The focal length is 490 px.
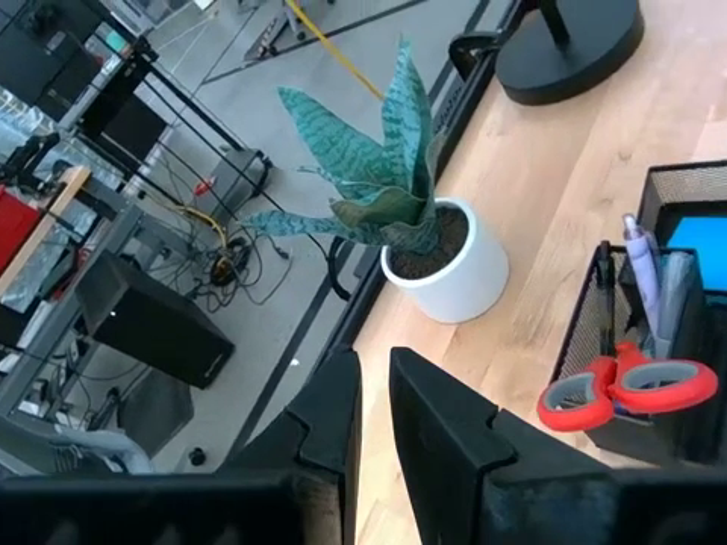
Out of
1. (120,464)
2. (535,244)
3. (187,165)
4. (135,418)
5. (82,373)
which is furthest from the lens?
(187,165)

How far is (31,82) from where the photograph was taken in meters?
2.144

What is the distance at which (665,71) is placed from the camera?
0.493 m

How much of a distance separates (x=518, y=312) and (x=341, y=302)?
149.4 centimetres

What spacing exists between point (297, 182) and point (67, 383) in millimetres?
1591

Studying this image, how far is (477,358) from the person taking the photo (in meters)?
0.430

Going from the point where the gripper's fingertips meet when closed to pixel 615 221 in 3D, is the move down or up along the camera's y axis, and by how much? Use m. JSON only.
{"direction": "up", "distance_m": 0.063}

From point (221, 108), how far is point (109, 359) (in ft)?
8.039

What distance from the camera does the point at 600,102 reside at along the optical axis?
1.706ft

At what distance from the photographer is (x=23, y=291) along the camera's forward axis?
339.7cm

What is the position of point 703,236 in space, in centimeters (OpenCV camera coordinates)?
(24.3, -2.6, 37.0)

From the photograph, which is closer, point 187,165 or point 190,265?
point 190,265

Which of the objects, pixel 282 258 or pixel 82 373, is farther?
pixel 82 373

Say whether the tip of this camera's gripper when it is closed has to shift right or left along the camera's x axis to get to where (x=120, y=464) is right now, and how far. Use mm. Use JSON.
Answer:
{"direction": "left", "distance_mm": 728}

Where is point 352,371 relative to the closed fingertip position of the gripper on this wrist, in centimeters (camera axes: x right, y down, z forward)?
(-0.4, -0.2, -2.0)

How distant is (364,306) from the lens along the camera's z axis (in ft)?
1.751

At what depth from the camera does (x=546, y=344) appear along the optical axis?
1.322ft

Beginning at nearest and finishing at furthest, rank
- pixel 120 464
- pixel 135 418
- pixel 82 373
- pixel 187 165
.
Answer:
pixel 120 464 < pixel 135 418 < pixel 82 373 < pixel 187 165

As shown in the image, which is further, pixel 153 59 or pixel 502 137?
pixel 153 59

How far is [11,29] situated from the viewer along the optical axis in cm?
203.8

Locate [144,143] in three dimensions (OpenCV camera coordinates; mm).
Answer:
(-1214, -717, 2627)

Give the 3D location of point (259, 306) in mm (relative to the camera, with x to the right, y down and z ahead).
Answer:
(-479, 156, 2221)

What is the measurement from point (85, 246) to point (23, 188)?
0.892 m

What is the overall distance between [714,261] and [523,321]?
0.137 metres

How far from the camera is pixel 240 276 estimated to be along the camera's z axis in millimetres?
2466

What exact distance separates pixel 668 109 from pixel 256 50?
4.391 m

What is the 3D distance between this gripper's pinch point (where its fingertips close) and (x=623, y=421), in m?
0.227
